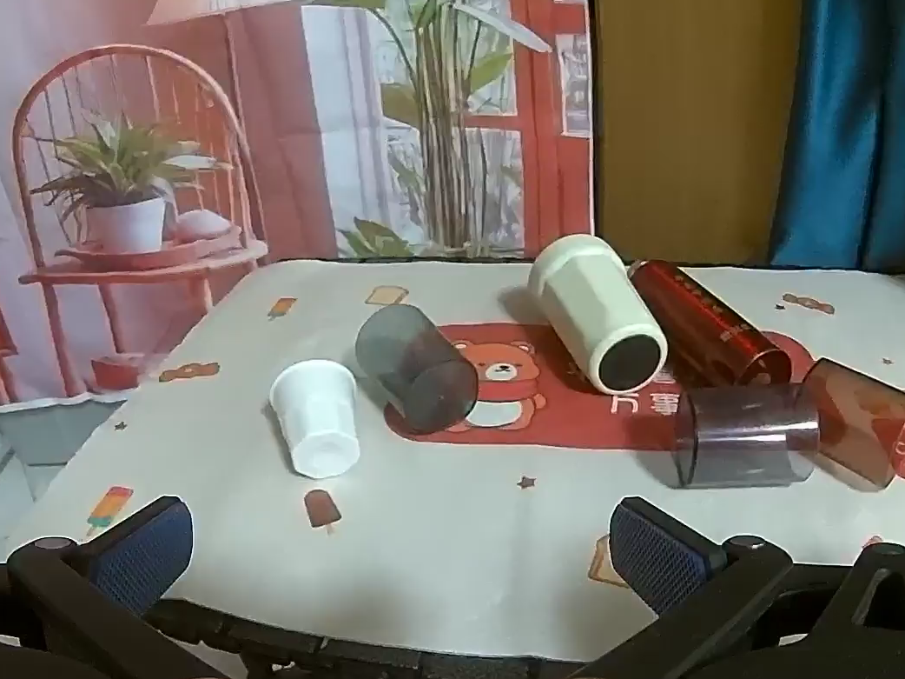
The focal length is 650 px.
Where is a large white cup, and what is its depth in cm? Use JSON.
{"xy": [580, 283], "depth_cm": 52.1}
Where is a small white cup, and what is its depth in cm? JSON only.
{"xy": [314, 393], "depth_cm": 45.6}
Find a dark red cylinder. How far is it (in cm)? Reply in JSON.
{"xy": [715, 342], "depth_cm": 47.2}
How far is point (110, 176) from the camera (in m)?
0.927
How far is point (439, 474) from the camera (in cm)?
45.2
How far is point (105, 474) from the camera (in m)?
0.481
